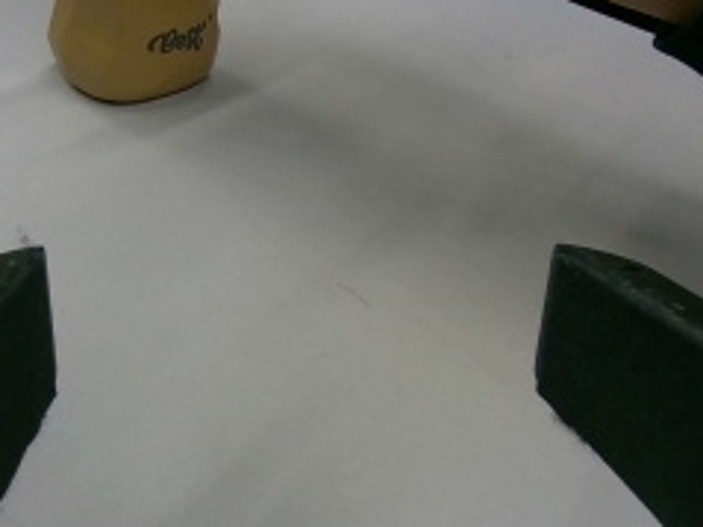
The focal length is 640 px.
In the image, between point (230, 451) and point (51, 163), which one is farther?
point (51, 163)

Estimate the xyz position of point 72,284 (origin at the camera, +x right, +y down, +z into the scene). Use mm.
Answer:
(-95, 7, 206)

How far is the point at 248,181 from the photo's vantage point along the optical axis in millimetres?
273

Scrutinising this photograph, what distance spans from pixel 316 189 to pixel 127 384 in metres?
0.128

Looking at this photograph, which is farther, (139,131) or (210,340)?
(139,131)

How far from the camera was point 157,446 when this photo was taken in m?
0.174

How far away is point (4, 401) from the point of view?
0.247 ft

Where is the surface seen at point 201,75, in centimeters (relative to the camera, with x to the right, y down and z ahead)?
(-7.7, -9.7, 31.6)

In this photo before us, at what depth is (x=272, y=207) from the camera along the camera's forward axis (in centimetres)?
26.4

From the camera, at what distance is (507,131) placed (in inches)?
14.32

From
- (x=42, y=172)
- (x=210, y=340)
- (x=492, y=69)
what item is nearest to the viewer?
(x=210, y=340)

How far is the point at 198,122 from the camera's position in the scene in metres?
0.297

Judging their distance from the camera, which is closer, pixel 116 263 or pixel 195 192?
pixel 116 263

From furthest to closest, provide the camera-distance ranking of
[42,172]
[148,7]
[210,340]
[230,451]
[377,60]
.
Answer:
[377,60] > [148,7] > [42,172] > [210,340] > [230,451]

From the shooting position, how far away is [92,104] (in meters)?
0.286

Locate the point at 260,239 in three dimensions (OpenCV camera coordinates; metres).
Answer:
(-0.036, -0.009, 0.248)

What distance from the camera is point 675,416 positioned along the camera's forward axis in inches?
3.32

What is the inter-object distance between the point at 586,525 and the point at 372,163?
0.174 m

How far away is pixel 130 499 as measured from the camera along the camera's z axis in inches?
6.36

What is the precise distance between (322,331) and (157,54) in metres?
0.154

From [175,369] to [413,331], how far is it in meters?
0.086

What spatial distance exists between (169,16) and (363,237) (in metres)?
0.132

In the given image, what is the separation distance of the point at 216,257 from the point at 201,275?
11 mm
